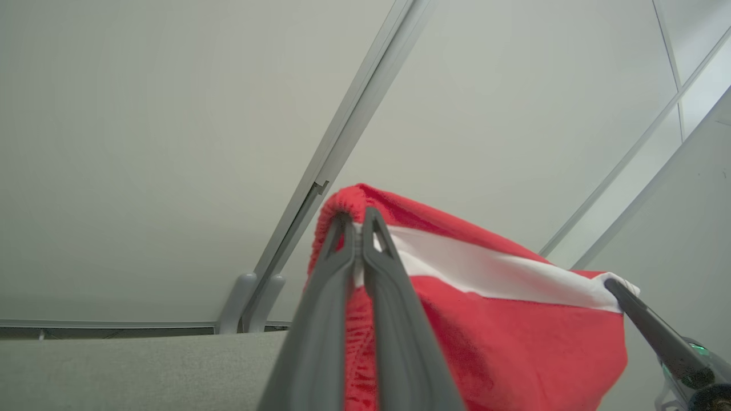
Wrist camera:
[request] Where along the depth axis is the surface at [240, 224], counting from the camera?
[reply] 53.4 centimetres or so.
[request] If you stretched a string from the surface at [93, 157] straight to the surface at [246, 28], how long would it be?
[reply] That's roughly 28.4 centimetres.
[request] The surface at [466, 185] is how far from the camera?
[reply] I'd estimate 74.8 centimetres.
